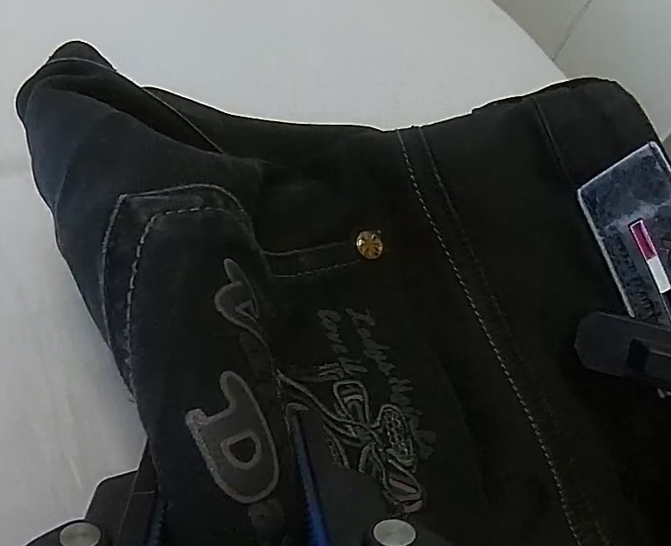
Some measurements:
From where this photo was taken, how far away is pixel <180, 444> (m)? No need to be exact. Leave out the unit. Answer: 0.09
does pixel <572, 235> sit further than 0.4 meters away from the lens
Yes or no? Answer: No.
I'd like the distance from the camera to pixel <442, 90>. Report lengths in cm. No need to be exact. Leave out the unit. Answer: 45
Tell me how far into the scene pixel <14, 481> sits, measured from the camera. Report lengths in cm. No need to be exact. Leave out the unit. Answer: 16
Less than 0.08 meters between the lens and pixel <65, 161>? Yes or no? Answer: No.
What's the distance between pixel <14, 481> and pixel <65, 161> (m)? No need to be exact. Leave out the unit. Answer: 0.12
